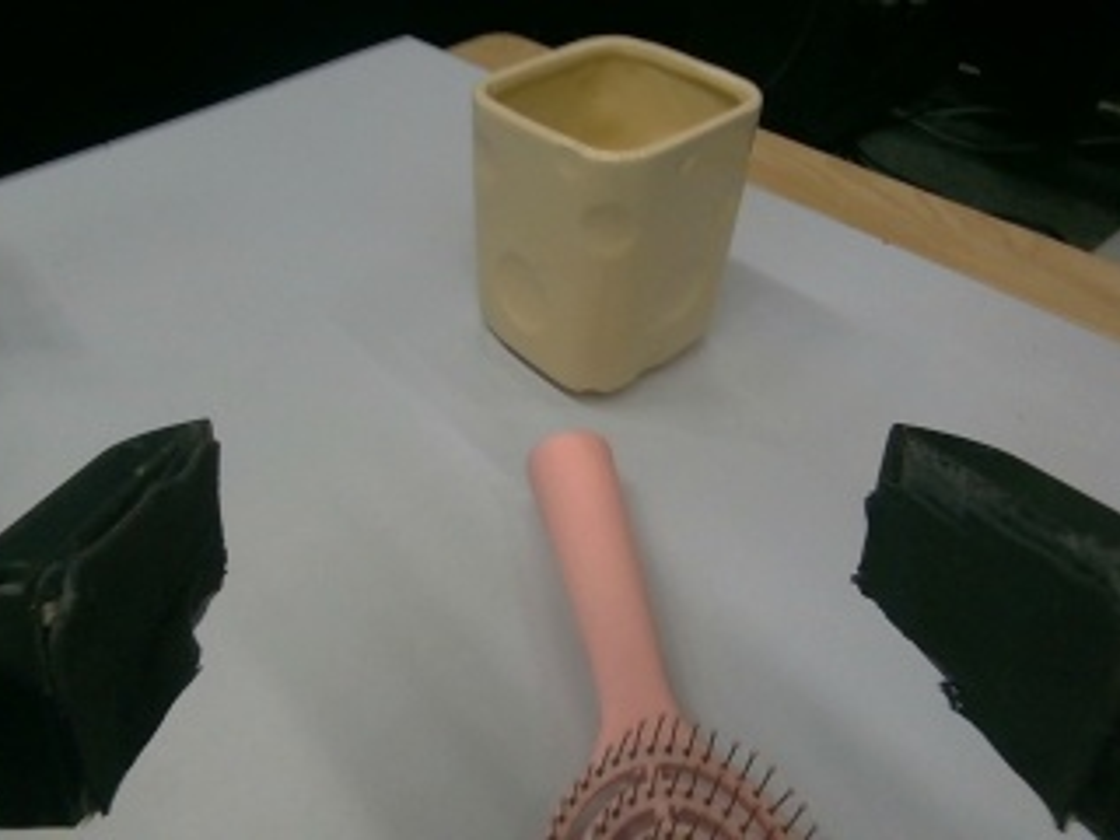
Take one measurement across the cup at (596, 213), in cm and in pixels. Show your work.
Physical size ≈ 9.5 cm
Edges: (475, 187), (728, 243)
Size in the image = √((728 - 475)² + (243 - 187)²) = 259 px
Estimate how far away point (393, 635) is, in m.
0.244
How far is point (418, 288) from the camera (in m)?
0.365
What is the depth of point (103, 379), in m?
0.332
